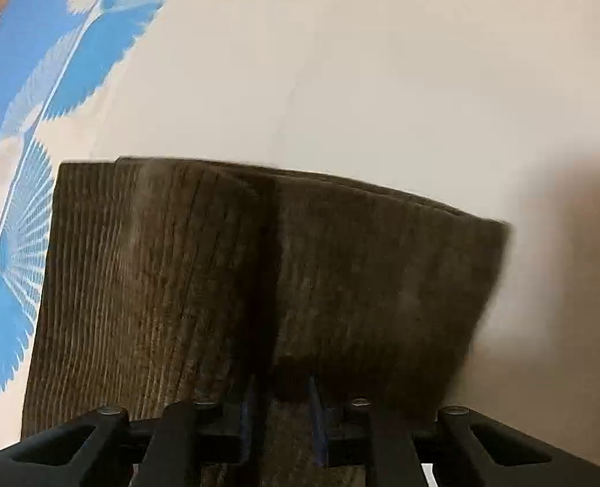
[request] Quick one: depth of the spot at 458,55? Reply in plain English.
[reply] I'd estimate 0.171 metres.
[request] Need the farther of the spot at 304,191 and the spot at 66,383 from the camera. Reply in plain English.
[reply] Farther: the spot at 66,383
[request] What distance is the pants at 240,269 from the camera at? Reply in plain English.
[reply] Looks like 0.131 metres.
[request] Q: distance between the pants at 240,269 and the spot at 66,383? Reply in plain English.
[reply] Somewhere around 0.118 metres.
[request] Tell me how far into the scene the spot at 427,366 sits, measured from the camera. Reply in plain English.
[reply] Roughly 0.125 metres.
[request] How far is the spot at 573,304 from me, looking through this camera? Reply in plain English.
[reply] It's 0.127 metres away.
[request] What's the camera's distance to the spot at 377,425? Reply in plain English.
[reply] About 0.085 metres.
